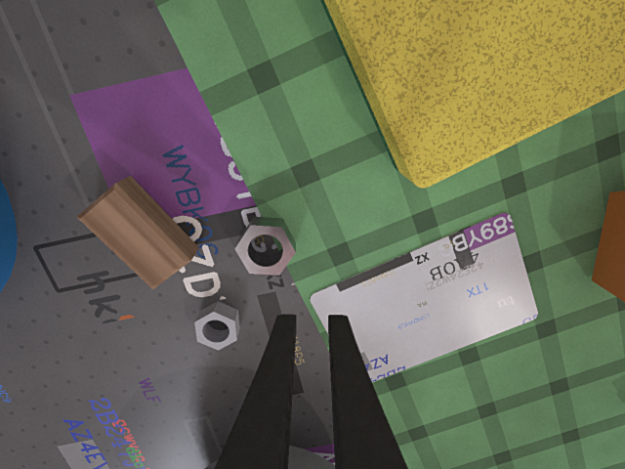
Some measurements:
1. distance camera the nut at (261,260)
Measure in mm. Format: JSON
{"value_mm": 143}
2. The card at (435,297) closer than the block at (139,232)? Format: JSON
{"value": false}
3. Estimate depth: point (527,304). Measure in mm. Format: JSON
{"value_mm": 159}
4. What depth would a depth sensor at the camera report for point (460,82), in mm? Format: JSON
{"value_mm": 101}
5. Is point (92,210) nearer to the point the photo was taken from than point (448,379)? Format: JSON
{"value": true}
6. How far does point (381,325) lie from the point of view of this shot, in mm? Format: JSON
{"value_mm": 160}
